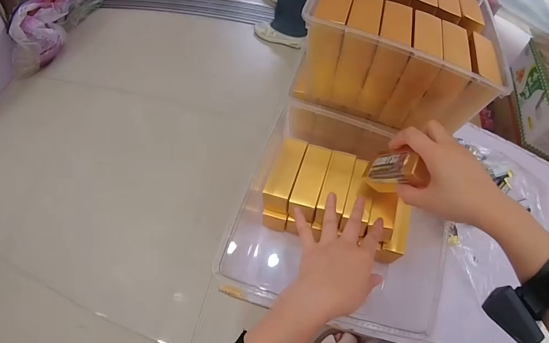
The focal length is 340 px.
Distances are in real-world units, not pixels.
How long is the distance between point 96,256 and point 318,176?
805 millimetres

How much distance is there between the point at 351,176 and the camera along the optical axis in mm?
453

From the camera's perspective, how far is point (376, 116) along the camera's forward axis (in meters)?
0.45

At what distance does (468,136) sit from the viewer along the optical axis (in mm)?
602

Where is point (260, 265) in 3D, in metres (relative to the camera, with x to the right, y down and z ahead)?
(-0.022, 0.139, 0.489)

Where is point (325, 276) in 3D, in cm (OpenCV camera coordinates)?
(4.7, 9.8, 30.4)

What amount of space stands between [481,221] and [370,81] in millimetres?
209

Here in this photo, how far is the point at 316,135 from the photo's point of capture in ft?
1.72

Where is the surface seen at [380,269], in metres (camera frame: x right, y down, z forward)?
(0.163, 0.151, 0.488)

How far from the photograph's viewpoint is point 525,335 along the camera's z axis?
222 mm

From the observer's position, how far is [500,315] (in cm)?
24.0

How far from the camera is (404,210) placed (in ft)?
1.56

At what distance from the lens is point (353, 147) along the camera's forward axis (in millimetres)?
512

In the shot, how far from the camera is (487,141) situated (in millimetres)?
607
